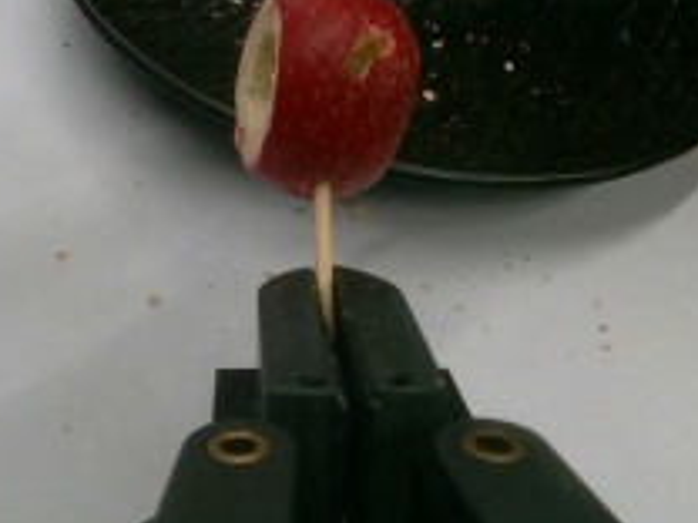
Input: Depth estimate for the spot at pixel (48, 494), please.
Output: Its depth is about 12.4 cm.
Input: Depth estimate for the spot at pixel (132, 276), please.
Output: Its depth is about 15.8 cm.
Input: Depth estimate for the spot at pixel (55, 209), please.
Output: Its depth is about 16.5 cm.
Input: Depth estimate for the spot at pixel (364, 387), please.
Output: Its depth is about 7.9 cm.
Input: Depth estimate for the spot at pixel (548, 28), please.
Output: Its depth is about 23.7 cm.
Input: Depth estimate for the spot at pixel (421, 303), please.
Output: Its depth is about 17.1 cm.
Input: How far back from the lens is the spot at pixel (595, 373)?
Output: 16.9 cm, roughly.
